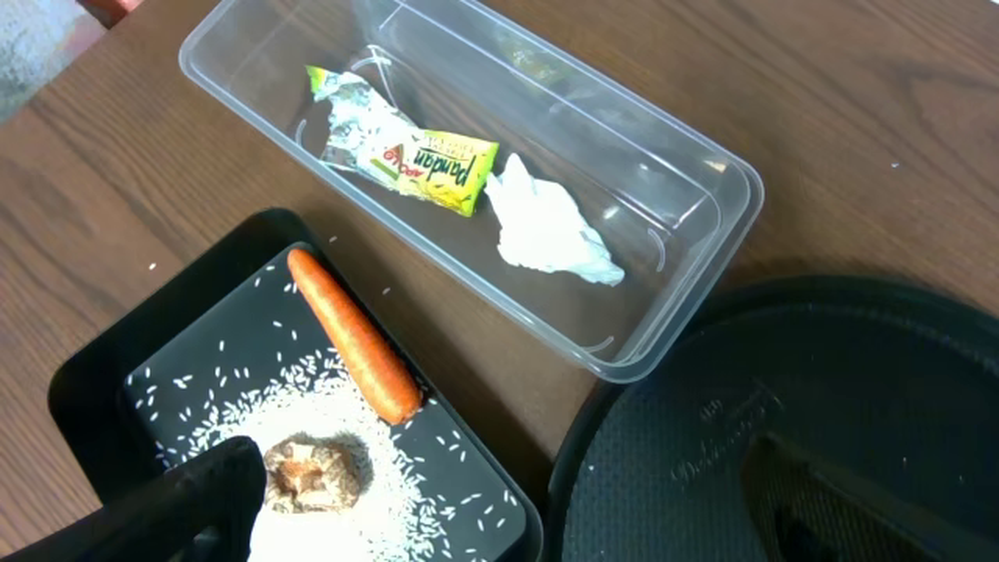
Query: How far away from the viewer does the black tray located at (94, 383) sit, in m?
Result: 0.325 m
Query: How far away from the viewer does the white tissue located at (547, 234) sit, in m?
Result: 0.313 m
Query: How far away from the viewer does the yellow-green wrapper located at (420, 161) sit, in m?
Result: 0.345 m
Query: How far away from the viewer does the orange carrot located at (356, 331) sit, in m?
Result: 0.315 m
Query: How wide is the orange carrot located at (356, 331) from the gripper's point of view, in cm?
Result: 2.6 cm
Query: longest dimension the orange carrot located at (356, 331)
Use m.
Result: 0.134 m
